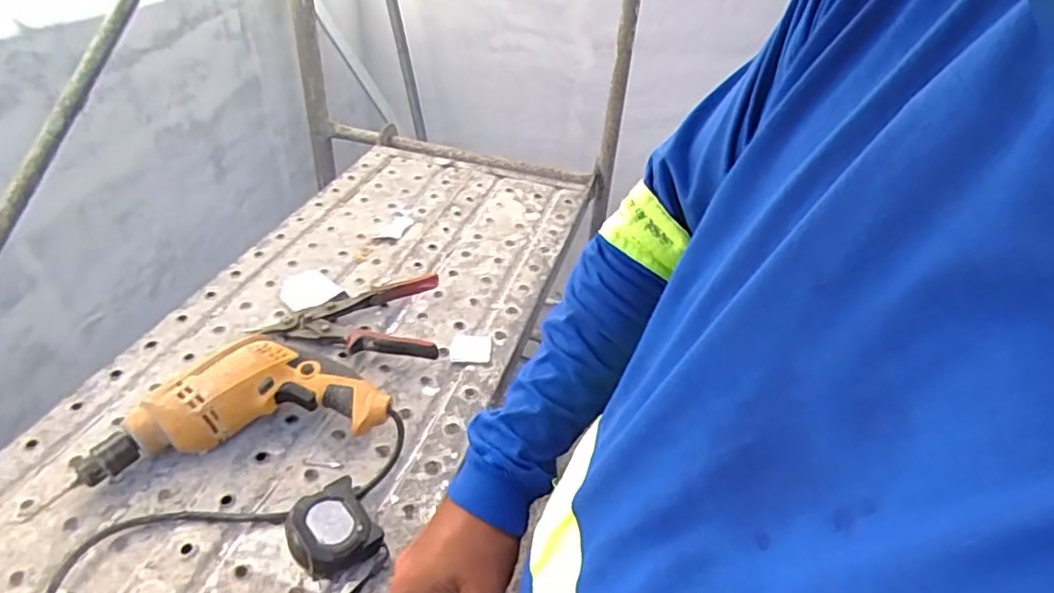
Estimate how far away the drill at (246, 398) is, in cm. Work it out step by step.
Edges: (79, 462), (392, 402)
Actual span ≈ 31.2 cm
Span in pixels = √((392 - 79)² + (462 - 402)²) = 319 px
Focal length ≈ 620 px
Depth = focal length · actual span / span in pixels = 620 · 31.2 / 319 = 60.6 cm
